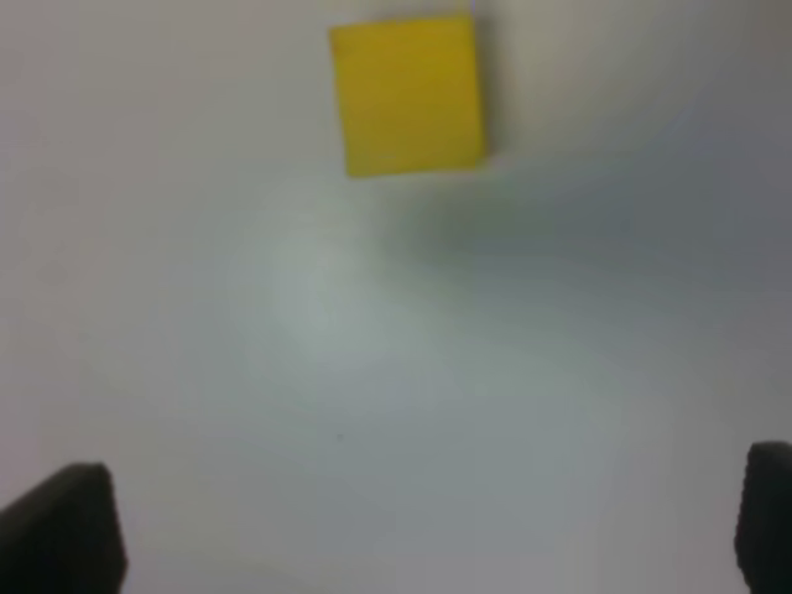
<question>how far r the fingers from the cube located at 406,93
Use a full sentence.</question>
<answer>The cube located at 406,93 lies roughly 13.4 cm from the fingertips.</answer>
